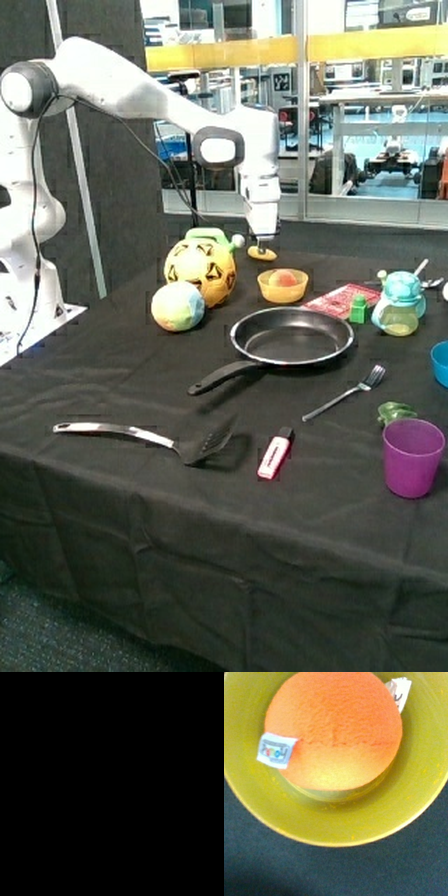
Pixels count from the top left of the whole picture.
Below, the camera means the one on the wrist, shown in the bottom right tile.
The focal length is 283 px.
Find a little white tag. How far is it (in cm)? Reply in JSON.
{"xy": [276, 750], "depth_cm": 12.8}
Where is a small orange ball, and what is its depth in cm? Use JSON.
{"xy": [333, 732], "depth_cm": 12.3}
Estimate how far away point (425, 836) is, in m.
0.184
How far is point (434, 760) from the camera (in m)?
0.149
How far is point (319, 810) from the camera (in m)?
0.176
